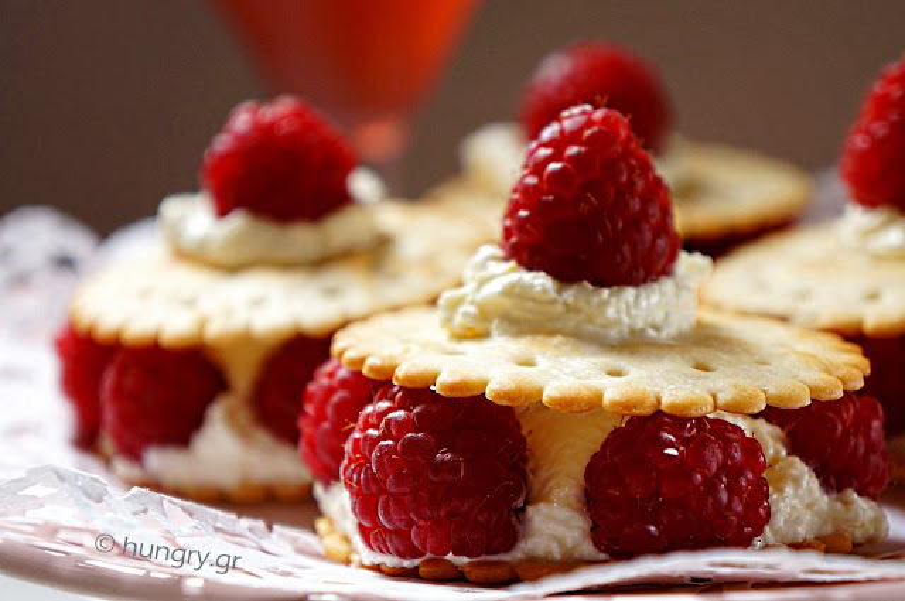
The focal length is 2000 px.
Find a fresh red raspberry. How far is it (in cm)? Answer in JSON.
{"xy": [436, 474], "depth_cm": 21.5}
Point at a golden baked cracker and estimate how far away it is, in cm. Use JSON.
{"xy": [501, 567], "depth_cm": 21.7}
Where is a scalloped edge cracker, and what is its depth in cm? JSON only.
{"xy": [612, 371], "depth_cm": 22.0}
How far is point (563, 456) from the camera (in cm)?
22.0
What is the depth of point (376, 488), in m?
0.219
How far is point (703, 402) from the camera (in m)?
0.211
